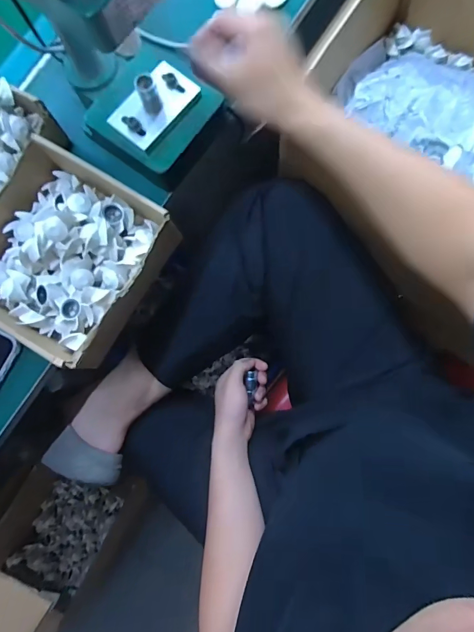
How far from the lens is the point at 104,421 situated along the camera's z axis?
1.869 feet

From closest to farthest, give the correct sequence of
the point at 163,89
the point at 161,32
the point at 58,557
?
the point at 163,89
the point at 161,32
the point at 58,557

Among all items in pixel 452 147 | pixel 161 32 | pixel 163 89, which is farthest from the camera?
pixel 452 147

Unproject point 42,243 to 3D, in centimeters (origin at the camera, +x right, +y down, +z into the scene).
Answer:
(-20.8, -7.6, 43.1)

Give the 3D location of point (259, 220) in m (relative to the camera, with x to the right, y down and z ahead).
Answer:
(0.031, -0.125, 0.511)

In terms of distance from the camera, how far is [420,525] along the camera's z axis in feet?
0.83

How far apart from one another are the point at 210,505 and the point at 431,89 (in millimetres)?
737

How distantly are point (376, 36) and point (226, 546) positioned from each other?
867mm

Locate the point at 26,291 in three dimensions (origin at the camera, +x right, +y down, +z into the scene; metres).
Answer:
(-0.241, -0.027, 0.459)

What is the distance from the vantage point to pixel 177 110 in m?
0.47

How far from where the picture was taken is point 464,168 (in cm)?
60.4

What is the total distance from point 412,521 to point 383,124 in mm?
605

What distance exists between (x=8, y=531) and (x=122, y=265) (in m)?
0.86

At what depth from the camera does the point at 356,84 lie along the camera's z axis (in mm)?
645

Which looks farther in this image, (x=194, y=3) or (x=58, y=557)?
(x=58, y=557)

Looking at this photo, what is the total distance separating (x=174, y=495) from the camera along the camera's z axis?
0.63 meters

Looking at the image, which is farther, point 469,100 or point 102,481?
point 469,100

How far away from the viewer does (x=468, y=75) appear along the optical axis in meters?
0.65

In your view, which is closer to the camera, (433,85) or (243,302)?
(243,302)

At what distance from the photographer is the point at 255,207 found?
0.51 m

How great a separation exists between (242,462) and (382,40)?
771 mm

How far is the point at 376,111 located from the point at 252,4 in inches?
9.75

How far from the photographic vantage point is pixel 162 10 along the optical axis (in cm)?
55.1
